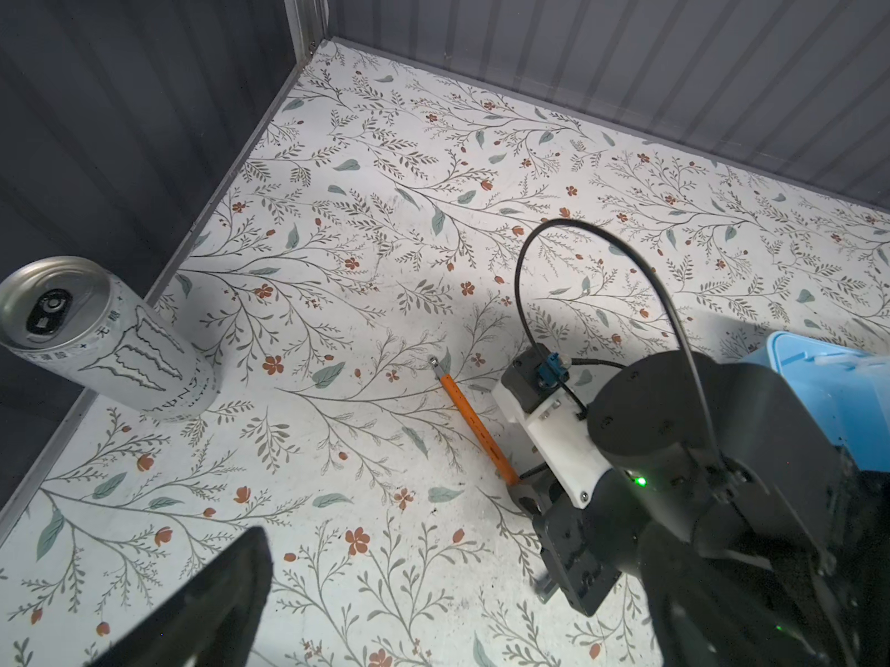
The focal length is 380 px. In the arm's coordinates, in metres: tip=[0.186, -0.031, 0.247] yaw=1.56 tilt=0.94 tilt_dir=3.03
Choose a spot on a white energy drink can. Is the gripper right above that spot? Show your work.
White energy drink can: pixel (65, 313)
Spot straight below the gripper: (409, 541)
Error right in the image ≈ -0.191 m
Error up in the image ≈ 0.103 m
Image right, in the arm's axes = (cos(yaw), sin(yaw)) = (cos(1.56), sin(1.56)) = (0.011, 1.000)
Image up, in the arm's axes = (-sin(yaw), cos(yaw)) = (-1.000, 0.011)
Move = error right × image right + error up × image up = -0.191 × (0.011, 1.000) + 0.103 × (-1.000, 0.011) = (-0.105, -0.190) m
Target = tip + move = (0.186, -0.031) + (-0.105, -0.190) = (0.081, -0.221) m
Length of the move = √((-0.105)² + (-0.190)²) = 0.217 m
Lined up (within 0.02 m)? 0.217 ≥ 0.02, so no
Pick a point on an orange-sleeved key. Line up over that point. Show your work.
Orange-sleeved key: pixel (451, 387)
Spot straight below the gripper: (409, 541)
Error right in the image ≈ 0.034 m
Error up in the image ≈ 0.121 m
Image right, in the arm's axes = (cos(yaw), sin(yaw)) = (cos(1.56), sin(1.56)) = (0.011, 1.000)
Image up, in the arm's axes = (-sin(yaw), cos(yaw)) = (-1.000, 0.011)
Move = error right × image right + error up × image up = 0.034 × (0.011, 1.000) + 0.121 × (-1.000, 0.011) = (-0.121, 0.035) m
Target = tip + move = (0.186, -0.031) + (-0.121, 0.035) = (0.065, 0.004) m
Length of the move = √((-0.121)² + 0.035²) = 0.126 m
Lined up before moving (within 0.02 m)? 0.126 ≥ 0.02, so no
